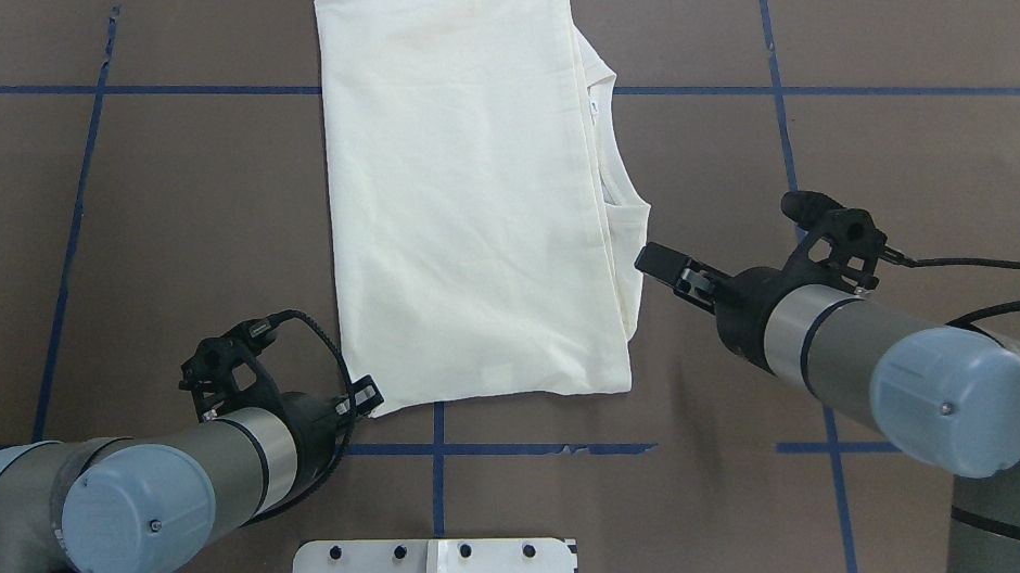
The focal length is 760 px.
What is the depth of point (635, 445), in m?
0.76
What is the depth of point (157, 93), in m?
0.89
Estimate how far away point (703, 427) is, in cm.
76.6
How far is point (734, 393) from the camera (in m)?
0.78
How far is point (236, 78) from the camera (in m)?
0.90
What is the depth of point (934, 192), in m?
0.86
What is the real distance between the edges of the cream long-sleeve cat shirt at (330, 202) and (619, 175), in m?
0.32
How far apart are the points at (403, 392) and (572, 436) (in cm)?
17.6
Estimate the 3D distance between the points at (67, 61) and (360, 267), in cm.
44.3
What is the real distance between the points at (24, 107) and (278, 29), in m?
0.31
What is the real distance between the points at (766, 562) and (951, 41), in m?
0.65
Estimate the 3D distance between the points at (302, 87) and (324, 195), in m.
0.14
